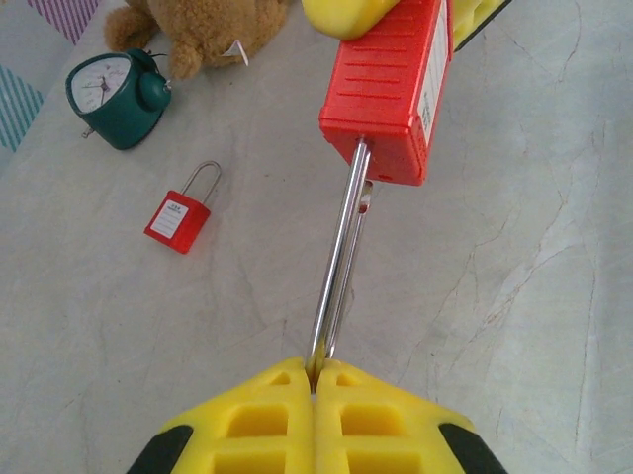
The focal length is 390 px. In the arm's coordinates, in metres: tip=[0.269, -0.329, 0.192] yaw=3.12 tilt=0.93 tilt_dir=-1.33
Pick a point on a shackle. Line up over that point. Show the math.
Shackle: at (336, 257)
Spot straight below the gripper: (403, 402)
Offset right in the picture ≈ 0.011 m, after correcting for the viewing angle (in raw pixels, the point is left of the landing spot)
Offset up in the picture ≈ 0.024 m
Picture right, in the arm's axes = (cos(yaw), sin(yaw)) = (cos(3.12), sin(3.12)) = (-1.000, 0.022)
Picture up, in the arm's axes = (-sin(yaw), cos(yaw)) = (-0.022, -1.000)
Move = offset right × picture right + offset up × picture up = 0.011 × (-1.000, 0.022) + 0.024 × (-0.022, -1.000) = (-0.012, -0.024) m
New position = tip + move = (0.269, -0.329) + (-0.012, -0.024) = (0.257, -0.353) m
Length of the move = √((-0.012)² + (-0.024)²) = 0.027 m
Lined up to begin with (within 0.02 m)? 0.027 ≥ 0.02, so no
